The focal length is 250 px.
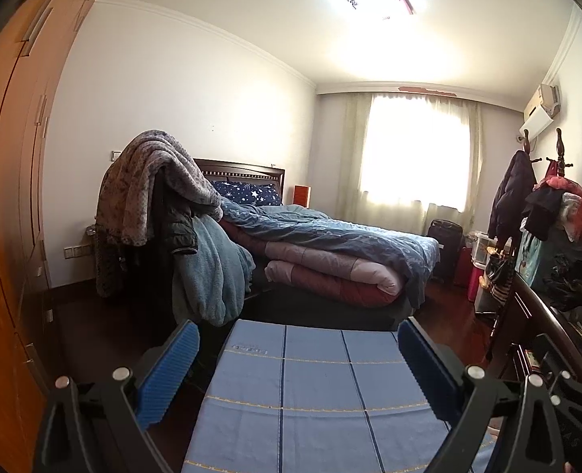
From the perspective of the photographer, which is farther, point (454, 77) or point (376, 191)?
point (376, 191)

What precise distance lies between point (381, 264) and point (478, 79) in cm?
296.2

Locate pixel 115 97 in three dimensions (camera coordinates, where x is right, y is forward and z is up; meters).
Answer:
(-1.433, 1.386, 1.157)

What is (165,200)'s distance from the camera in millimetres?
670

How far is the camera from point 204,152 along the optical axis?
7.582ft

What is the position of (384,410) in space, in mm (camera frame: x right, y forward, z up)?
(184, 376, -346)

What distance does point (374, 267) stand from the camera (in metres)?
0.80

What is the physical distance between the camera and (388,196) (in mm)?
3187

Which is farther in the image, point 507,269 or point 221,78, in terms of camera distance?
point 221,78

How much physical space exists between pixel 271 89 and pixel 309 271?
2784mm

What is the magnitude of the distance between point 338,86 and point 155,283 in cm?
378.5

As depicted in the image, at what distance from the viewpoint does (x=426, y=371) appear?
7.6 centimetres

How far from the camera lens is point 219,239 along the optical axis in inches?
34.33

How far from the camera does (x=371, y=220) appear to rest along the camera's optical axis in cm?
336.7

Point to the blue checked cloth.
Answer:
(319, 406)

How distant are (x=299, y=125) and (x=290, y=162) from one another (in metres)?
0.60

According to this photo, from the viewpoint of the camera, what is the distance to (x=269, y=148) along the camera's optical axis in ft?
10.00

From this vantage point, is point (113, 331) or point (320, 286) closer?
point (320, 286)
